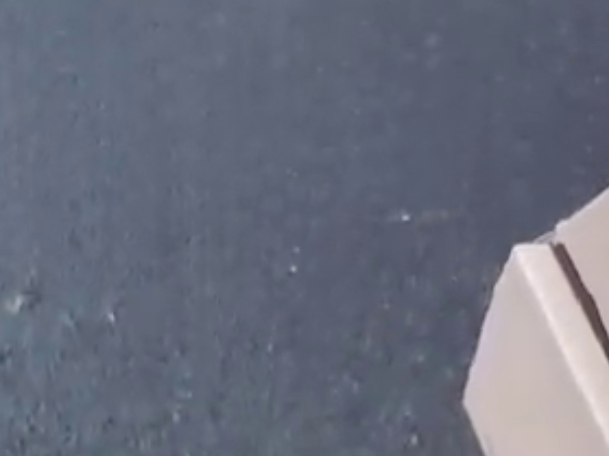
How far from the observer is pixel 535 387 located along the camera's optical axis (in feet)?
0.649

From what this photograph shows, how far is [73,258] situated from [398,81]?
0.091 meters

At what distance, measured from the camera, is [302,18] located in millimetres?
307

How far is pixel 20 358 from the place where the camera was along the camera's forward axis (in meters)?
0.269

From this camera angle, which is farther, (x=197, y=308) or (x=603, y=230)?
(x=197, y=308)

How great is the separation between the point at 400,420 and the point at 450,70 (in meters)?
0.092

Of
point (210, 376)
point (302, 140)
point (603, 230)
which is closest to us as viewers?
point (603, 230)

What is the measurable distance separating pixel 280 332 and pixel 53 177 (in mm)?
69

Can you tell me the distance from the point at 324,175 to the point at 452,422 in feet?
0.219

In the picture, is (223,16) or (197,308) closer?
(197,308)

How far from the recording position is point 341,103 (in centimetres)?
29.6

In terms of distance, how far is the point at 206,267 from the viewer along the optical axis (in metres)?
0.278

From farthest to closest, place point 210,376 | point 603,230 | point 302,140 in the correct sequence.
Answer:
point 302,140, point 210,376, point 603,230

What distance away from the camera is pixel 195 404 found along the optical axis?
0.865 ft

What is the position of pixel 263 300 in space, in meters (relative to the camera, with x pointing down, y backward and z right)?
(0.016, -0.274, -0.009)

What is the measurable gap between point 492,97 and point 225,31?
0.230 feet

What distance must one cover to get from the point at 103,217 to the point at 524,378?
12.2 cm

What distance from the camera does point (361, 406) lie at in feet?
0.863

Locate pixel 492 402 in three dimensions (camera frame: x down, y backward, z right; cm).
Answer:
(3.4, -23.2, 3.6)

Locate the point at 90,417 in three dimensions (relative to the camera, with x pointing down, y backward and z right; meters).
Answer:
(0.042, -0.263, -0.048)

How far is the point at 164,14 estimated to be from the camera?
12.14 inches

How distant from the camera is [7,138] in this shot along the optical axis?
29.3 centimetres

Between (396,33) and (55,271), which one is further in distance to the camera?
(396,33)
